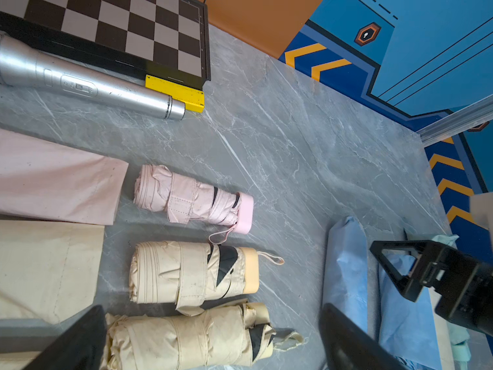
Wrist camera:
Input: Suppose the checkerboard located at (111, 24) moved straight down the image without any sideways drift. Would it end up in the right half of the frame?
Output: no
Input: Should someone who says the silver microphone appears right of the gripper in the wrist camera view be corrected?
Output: yes
